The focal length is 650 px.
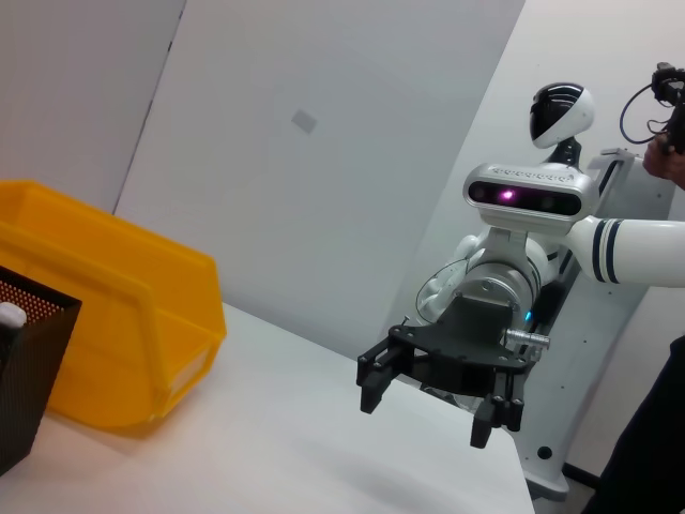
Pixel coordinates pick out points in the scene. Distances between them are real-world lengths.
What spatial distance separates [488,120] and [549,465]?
1.258m

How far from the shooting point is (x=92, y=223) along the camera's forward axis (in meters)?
0.573

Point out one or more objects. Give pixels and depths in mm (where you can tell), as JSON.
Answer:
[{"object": "black mesh pen holder", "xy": [27, 365]}, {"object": "yellow trash can", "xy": [107, 321], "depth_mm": 453}]

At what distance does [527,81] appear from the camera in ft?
8.077

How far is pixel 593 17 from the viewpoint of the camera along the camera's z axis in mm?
2407

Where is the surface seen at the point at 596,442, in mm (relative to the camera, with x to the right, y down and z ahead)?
(1106, 776, 2788)

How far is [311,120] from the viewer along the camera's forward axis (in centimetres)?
85.9

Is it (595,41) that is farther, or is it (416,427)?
(595,41)

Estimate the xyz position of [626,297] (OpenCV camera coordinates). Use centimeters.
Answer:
(89.9, 11.5, 203.2)

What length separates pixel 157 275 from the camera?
573 mm

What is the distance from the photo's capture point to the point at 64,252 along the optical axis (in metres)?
0.445

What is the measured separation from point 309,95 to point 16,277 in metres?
0.530

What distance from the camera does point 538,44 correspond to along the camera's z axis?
7.996 feet

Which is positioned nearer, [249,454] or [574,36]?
[249,454]

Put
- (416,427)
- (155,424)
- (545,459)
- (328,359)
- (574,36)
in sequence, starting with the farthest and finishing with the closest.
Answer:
(574,36), (545,459), (328,359), (416,427), (155,424)

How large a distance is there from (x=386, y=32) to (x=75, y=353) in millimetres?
569

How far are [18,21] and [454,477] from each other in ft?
1.887

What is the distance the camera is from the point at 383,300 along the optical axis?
0.891m
